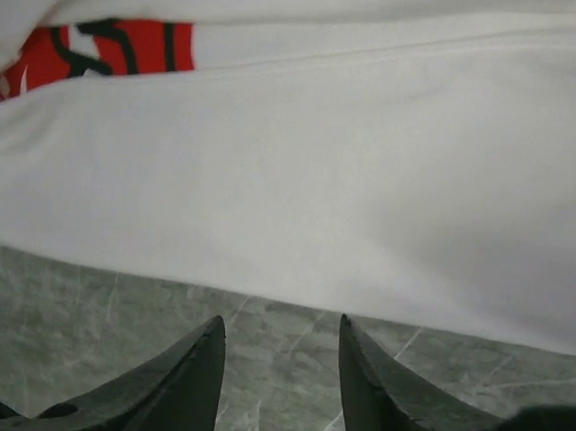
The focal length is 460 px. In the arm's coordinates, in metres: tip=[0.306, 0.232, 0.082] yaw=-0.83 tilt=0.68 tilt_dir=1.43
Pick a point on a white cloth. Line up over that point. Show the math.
White cloth: pixel (445, 169)
Where the gripper would land: (357, 263)
Offset right in the image: about 0.034 m
Offset up in the image: about 0.045 m
Image right, in the arm's axes = (cos(yaw), sin(yaw)) = (cos(-0.83), sin(-0.83)) = (0.675, -0.738)
Image up, in the arm's axes = (-sin(yaw), cos(yaw)) = (0.738, 0.675)
Move = offset right * image right + offset up * image up = 0.034 * (0.675, -0.738) + 0.045 * (0.738, 0.675) = (0.056, 0.005) m
Goal = tip + move = (0.306, 0.232) + (0.056, 0.005) = (0.362, 0.237) m
Length of the move = sqrt(0.056^2 + 0.005^2) = 0.056 m
Lined up already (within 0.02 m)? 0.056 >= 0.02, so no
